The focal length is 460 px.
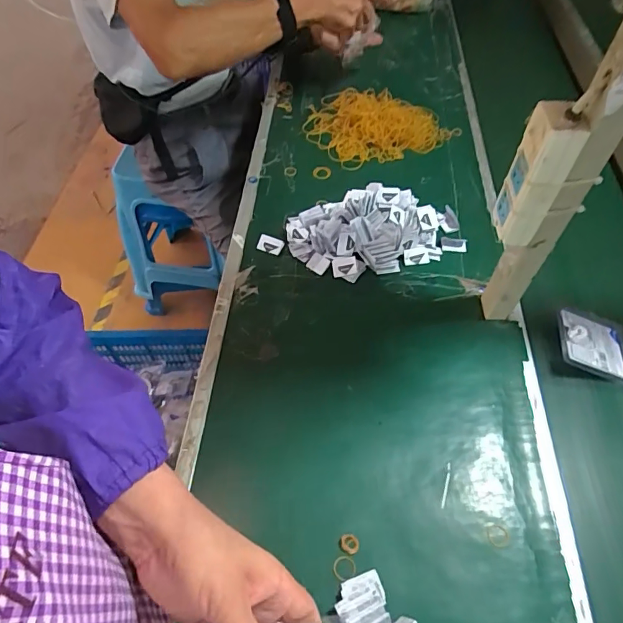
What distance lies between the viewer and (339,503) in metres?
0.493

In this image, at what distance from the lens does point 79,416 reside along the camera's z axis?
0.299 meters

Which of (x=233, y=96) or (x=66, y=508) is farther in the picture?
(x=233, y=96)

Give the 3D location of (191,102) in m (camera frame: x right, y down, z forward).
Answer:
(-0.254, -0.440, 0.961)

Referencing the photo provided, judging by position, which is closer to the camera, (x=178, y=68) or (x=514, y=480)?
(x=514, y=480)

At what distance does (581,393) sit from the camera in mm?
576

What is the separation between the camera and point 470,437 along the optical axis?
526mm

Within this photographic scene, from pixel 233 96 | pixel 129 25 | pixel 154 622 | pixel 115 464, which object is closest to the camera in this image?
pixel 115 464

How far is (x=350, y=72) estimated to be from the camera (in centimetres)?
104.3

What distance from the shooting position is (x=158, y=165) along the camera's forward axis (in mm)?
1047

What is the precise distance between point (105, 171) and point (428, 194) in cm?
195.2

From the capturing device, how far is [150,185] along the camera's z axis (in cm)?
111.2

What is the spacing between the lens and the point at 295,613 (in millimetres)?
301

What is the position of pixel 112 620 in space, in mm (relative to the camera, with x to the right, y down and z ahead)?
(-112, 174, 257)

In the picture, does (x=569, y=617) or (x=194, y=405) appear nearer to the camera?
(x=569, y=617)

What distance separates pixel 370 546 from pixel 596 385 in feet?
1.147

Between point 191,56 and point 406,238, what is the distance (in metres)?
0.435

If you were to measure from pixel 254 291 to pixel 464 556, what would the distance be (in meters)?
0.415

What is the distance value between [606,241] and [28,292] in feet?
2.506

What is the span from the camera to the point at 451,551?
0.458 m

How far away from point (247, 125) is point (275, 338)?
0.729 metres

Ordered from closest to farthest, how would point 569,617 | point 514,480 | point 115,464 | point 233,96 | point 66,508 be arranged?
point 66,508 → point 115,464 → point 569,617 → point 514,480 → point 233,96

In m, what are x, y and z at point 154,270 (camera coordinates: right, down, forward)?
(-0.498, -0.129, 1.449)
